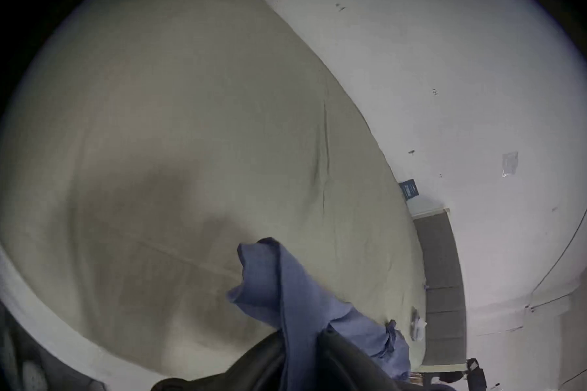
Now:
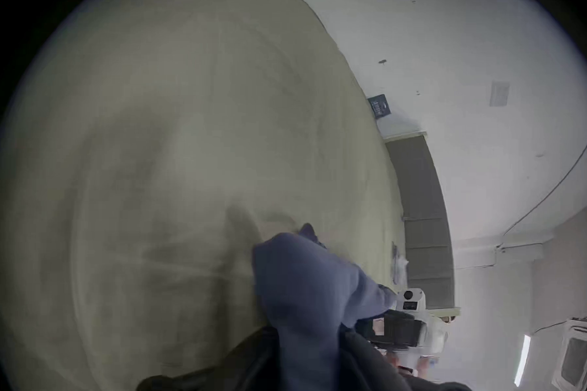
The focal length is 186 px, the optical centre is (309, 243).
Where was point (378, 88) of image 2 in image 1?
[408, 173]
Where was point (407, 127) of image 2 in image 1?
[433, 206]
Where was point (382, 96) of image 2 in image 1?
[412, 180]
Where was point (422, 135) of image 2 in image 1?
[445, 211]
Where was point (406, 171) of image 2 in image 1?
[430, 245]
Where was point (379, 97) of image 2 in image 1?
[409, 182]
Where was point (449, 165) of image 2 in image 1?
[472, 234]
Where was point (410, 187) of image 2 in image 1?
[433, 260]
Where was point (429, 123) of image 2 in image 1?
[451, 199]
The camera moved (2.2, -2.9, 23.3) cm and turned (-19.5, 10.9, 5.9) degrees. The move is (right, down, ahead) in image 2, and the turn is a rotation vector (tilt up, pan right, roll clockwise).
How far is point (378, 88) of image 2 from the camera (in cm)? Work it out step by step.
In image 1: (408, 173)
Lens distortion: too large to triangulate
Depth by eye ≈ 76.7 cm
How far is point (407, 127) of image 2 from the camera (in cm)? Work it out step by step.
In image 1: (433, 206)
Lens distortion: too large to triangulate
Depth by eye ≈ 101.8 cm
